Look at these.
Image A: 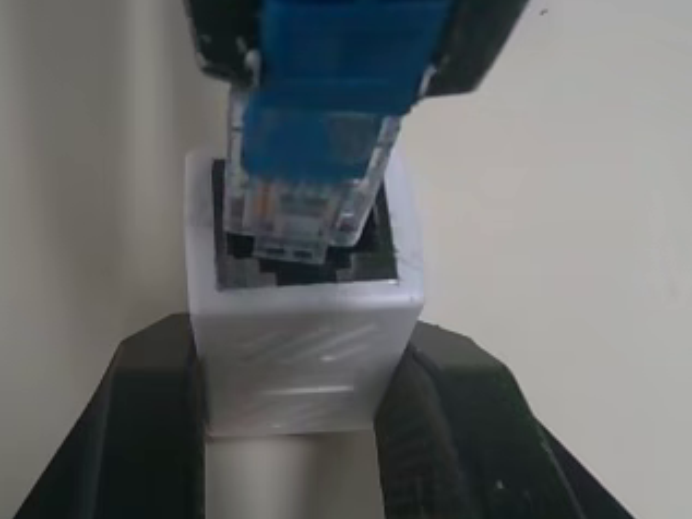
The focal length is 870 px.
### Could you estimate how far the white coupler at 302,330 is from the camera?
8.0 centimetres

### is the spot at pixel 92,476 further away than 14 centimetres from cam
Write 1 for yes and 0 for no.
0

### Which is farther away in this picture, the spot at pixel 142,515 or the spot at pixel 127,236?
The spot at pixel 127,236

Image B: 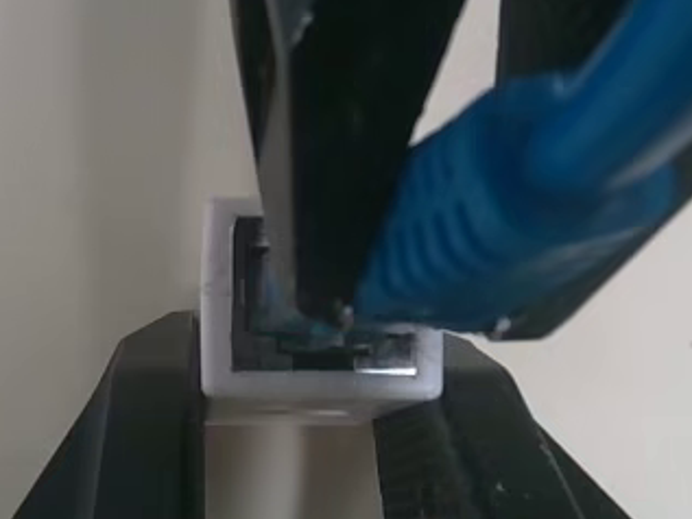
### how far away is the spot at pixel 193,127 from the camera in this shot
11.6 centimetres

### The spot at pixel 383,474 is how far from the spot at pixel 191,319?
2.5 centimetres

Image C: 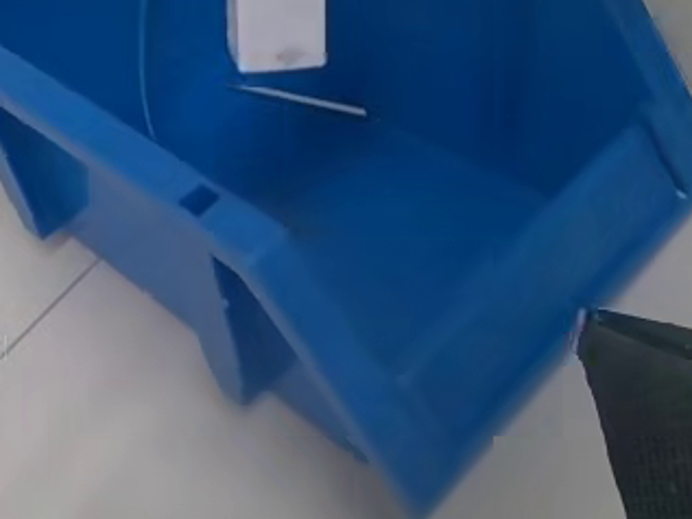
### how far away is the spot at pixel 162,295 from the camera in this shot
25.2 centimetres

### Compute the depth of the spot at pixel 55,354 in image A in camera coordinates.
10.3 centimetres

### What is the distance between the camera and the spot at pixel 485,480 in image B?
7.0 centimetres

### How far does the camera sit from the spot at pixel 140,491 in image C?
22.4 centimetres

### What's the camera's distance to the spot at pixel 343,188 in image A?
6.9 centimetres

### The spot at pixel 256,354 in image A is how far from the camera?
8.3 centimetres

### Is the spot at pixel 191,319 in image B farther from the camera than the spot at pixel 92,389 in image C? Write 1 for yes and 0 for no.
0

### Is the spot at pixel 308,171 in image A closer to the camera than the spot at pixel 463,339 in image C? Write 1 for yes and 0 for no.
1

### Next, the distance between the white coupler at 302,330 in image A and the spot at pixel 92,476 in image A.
2.4 centimetres

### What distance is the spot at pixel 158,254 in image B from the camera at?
10.9 centimetres

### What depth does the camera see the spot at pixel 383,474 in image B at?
8.8 centimetres

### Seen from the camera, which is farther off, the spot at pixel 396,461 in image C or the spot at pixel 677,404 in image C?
The spot at pixel 396,461 in image C

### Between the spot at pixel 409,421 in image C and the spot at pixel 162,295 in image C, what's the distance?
9.9 centimetres

